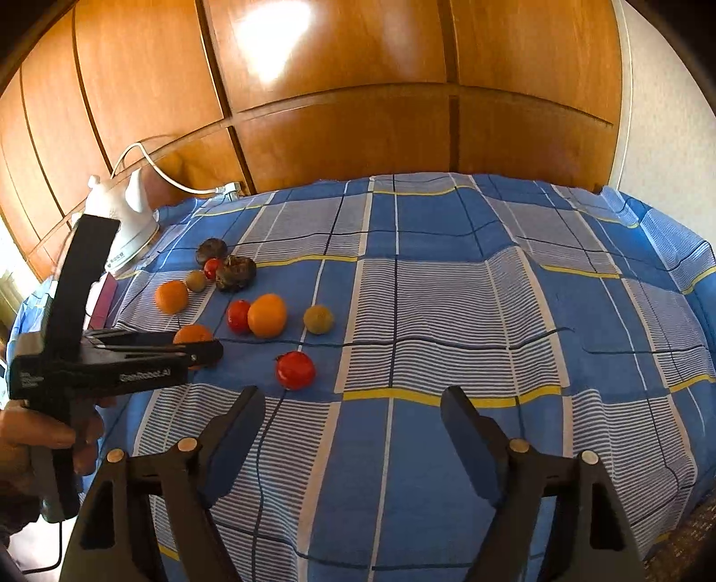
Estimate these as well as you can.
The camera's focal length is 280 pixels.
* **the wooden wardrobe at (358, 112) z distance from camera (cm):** 36.7
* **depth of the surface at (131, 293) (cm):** 29.9
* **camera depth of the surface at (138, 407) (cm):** 18.9
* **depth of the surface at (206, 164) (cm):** 43.9
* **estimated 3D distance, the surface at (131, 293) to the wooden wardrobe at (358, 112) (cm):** 44.8
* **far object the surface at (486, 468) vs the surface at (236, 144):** surface at (236, 144)
